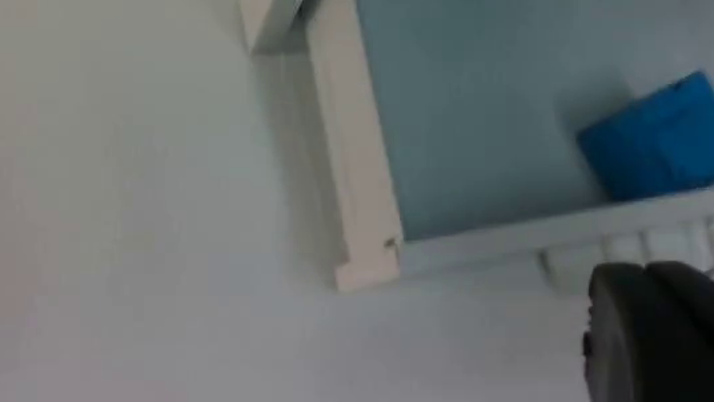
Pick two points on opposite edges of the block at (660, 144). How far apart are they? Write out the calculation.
Actual size ≈ 4.9 cm
Edge pixels: (638, 100), (684, 190)
Size in the image = √((684 − 638)² + (190 − 100)²) = 101 px
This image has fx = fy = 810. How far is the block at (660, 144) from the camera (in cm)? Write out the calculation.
Distance = focal length × actual size / size in the image = 810 × 4.9 / 101 = 39.3 cm
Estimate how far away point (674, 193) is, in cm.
40.2
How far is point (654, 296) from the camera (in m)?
0.104
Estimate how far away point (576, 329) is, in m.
0.412
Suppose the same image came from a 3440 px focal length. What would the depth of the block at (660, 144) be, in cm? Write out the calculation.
Distance = focal length × actual size / size in the image = 3440 × 4.9 / 101 = 166.9 cm
